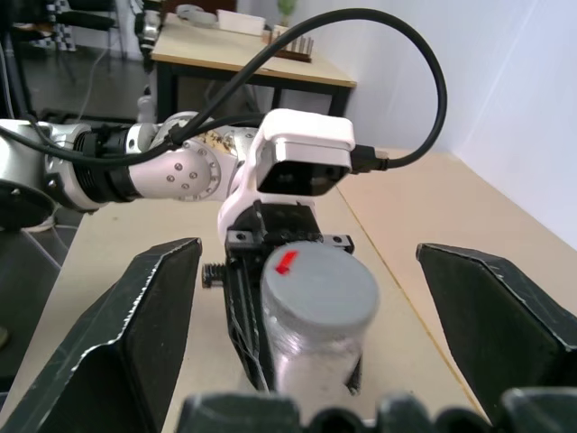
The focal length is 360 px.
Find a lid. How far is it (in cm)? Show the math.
Pixel: (320, 288)
Endpoints: (261, 286), (377, 290)
Apparent span = √((377 − 261)² + (290 − 286)²) = 116 px
Real span ≈ 4.4 cm
Distance = focal length × real span ÷ apparent span = 360 × 4.4 ÷ 116 = 13.7 cm
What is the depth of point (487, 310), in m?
0.074
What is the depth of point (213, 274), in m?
0.206
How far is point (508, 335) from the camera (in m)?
0.068
